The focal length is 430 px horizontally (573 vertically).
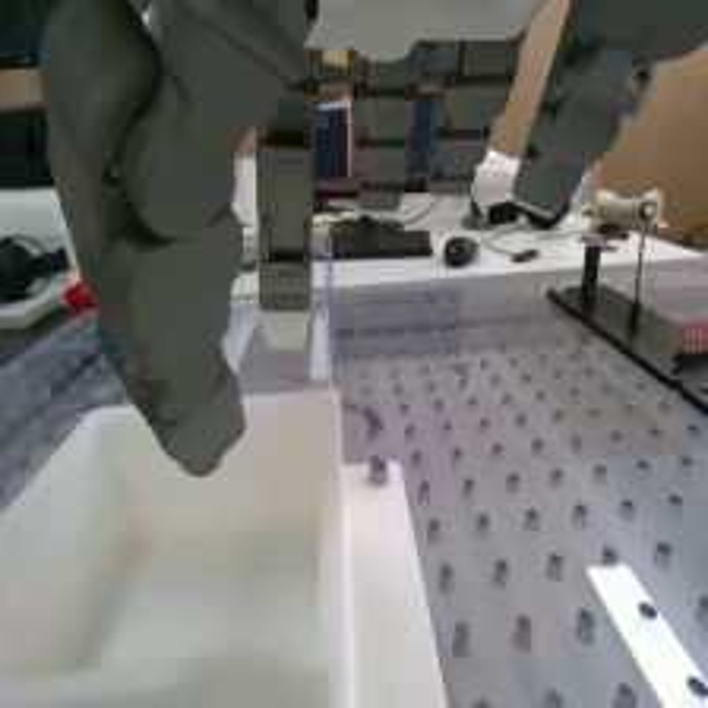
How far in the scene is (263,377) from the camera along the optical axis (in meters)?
0.329

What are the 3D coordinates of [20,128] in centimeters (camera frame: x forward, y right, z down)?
(97.3, -76.5, -38.3)

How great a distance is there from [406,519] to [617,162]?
10.041 ft

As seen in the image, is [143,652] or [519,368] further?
[519,368]

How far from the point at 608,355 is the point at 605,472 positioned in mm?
141

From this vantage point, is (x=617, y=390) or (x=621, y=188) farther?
(x=621, y=188)

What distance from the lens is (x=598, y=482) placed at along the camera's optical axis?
0.224 metres

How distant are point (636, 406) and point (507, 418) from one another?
89 mm

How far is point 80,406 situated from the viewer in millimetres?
320

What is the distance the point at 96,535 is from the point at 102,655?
33 millimetres

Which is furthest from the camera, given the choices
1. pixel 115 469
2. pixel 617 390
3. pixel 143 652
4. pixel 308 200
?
pixel 617 390

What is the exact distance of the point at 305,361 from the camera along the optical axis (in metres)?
0.334

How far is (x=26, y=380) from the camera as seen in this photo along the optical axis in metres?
0.361

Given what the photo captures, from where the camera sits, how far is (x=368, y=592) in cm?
16.7

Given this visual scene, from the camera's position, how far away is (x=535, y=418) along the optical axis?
0.275m

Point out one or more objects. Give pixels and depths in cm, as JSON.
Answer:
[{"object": "white rectangular container", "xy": [292, 475], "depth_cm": 19.0}]

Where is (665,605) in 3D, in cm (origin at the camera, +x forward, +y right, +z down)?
(16.5, 11.8, 7.3)

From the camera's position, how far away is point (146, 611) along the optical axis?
170 mm
